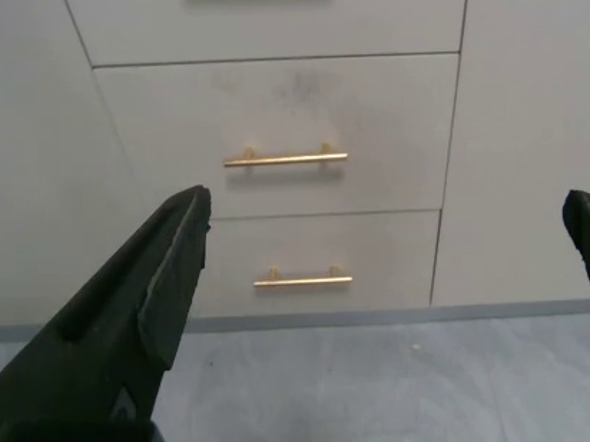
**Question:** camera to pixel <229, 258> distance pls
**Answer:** 74.9 centimetres

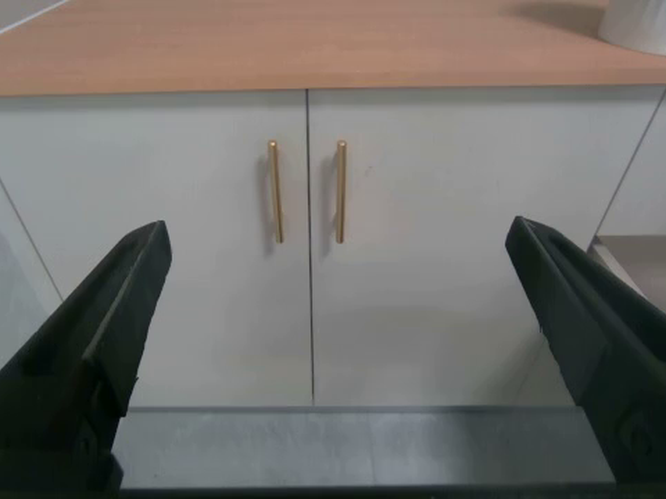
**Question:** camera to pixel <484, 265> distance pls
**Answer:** 69.2 centimetres

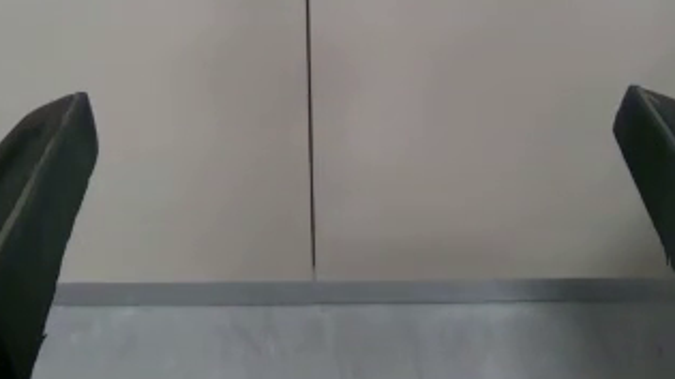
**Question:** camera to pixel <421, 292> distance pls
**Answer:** 88.6 centimetres

